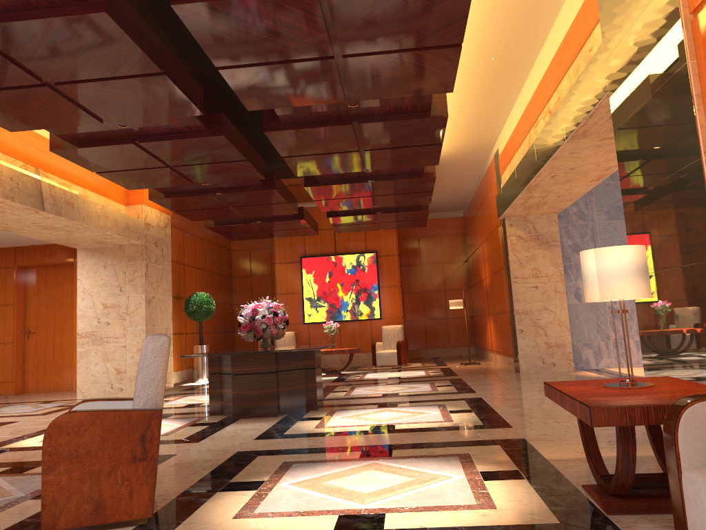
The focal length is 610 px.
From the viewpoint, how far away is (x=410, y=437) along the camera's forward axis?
510cm

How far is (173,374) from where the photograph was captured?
12.3 meters

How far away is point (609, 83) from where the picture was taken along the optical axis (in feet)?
16.4

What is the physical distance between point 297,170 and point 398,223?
5577 millimetres

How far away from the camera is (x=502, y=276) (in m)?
11.4

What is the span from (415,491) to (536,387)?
17.4ft

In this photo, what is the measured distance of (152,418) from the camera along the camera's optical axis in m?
3.17

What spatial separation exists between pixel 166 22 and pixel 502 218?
685cm

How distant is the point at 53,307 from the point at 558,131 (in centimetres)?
1113

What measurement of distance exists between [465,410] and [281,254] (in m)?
10.1

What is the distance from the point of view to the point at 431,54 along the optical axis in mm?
5397

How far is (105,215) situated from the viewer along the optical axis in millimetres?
9966

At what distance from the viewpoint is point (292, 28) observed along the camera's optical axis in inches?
189

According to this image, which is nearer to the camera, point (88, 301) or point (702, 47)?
point (702, 47)

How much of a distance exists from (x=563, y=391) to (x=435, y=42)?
319 cm

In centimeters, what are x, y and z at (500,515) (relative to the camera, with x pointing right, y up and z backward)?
(71, -132, -293)

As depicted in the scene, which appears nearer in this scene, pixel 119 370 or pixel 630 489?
pixel 630 489

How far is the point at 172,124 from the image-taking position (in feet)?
23.1

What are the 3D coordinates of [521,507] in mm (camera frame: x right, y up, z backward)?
(835, -1322, -3028)

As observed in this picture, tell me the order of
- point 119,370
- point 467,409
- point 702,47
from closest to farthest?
point 702,47, point 467,409, point 119,370

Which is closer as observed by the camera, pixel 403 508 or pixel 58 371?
pixel 403 508

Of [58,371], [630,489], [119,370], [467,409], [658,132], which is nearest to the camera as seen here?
[630,489]

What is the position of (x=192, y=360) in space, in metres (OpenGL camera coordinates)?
(-3.78, -2.82, -14.36)
